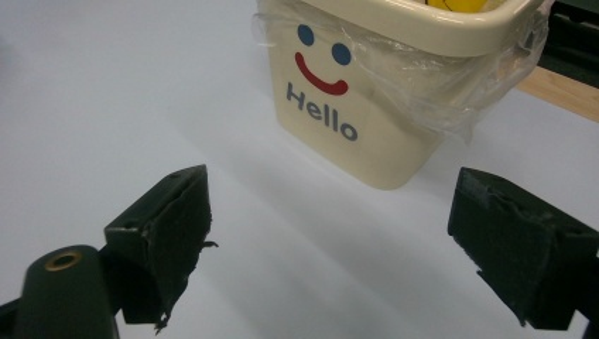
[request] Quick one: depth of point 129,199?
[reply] 9.4 inches.
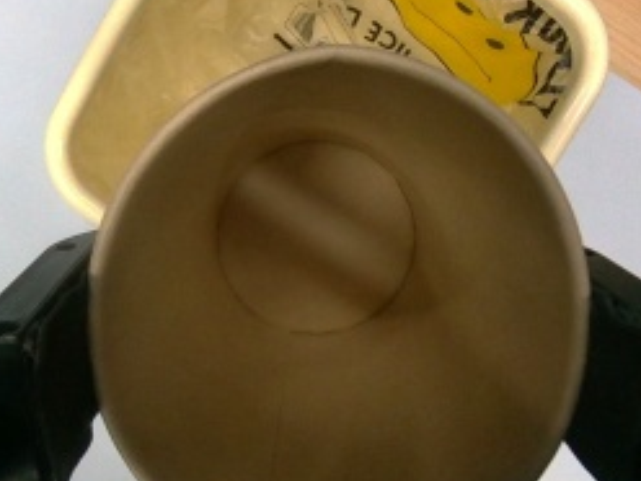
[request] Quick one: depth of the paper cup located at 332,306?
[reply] 6.5 inches.
